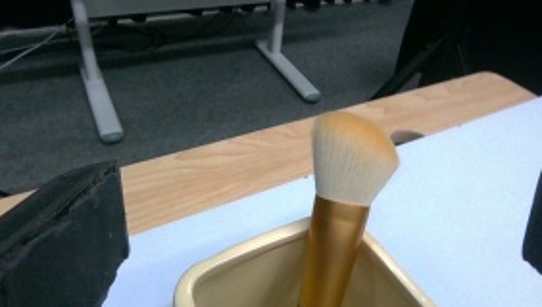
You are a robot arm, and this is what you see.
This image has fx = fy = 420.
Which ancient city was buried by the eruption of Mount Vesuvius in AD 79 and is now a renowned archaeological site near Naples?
The city was Pompeii.

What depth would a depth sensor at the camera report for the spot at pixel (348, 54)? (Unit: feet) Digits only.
6.4

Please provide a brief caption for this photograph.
Brush standing in a container

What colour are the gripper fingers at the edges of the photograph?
The gripper fingers are black.

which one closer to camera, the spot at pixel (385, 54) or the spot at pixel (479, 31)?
spot at pixel (479, 31)

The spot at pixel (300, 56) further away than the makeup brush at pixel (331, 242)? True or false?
True

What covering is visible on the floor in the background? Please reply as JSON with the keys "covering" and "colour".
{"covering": "carpet", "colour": "dark grey"}

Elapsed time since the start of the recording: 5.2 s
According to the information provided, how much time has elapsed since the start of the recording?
The elapsed time since the start of the recording is 5.2 seconds.

